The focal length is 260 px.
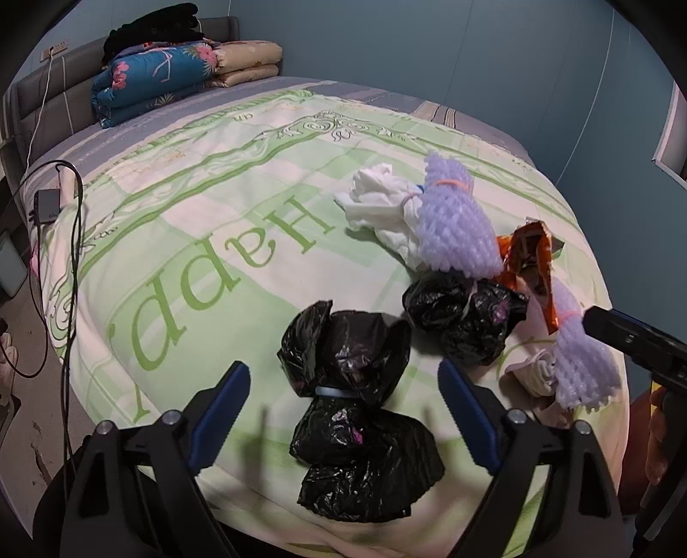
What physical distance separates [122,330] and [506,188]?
0.57 meters

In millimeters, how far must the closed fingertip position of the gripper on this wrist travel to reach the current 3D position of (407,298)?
62

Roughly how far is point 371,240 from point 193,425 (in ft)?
0.70

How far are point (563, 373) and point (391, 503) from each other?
13.3 centimetres

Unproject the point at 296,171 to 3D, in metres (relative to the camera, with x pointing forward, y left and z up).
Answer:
(0.335, 0.066, 0.166)

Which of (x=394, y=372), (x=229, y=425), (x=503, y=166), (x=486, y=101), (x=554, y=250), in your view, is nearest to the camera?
(x=229, y=425)

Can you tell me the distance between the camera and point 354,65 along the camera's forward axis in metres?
1.26

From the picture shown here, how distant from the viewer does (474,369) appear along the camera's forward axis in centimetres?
16.4

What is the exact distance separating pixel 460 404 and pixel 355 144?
45.1 cm

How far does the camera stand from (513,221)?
32.7 centimetres

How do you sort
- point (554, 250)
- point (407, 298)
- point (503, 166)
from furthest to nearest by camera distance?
point (503, 166)
point (554, 250)
point (407, 298)

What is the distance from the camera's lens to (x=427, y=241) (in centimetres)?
14.2

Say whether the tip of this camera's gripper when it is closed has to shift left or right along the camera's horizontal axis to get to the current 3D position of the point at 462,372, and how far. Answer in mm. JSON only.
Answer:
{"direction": "right", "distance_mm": 48}

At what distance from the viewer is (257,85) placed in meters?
1.10

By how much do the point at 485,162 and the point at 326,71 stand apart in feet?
5.20

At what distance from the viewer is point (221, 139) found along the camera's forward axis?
0.40 metres

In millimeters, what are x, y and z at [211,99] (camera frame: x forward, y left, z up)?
(833, 588, 853)

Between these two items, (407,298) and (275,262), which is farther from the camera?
(275,262)

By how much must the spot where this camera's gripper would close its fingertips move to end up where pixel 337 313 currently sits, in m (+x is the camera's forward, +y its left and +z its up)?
(0.007, 0.003, 0.023)

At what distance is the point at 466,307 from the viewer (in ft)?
0.48

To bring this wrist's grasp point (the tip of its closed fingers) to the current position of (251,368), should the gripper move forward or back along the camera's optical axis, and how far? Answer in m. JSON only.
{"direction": "forward", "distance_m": 0.022}

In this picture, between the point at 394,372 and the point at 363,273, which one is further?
the point at 363,273

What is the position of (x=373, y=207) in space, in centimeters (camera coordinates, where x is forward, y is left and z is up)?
(22.5, -2.6, 7.4)

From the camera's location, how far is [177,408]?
12.9 centimetres

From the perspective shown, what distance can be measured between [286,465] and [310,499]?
0.03 m

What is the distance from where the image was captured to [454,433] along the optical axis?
13.3 centimetres

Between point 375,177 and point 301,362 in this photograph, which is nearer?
point 301,362
